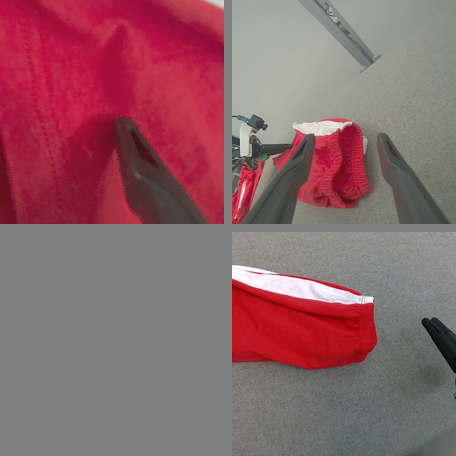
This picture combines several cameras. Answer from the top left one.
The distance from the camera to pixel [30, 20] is 94 millimeters.
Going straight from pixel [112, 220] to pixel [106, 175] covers 17 millimeters.
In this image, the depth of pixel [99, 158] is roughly 110 millimeters.
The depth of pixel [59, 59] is 100 millimeters.
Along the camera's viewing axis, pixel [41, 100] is 96 millimeters out.
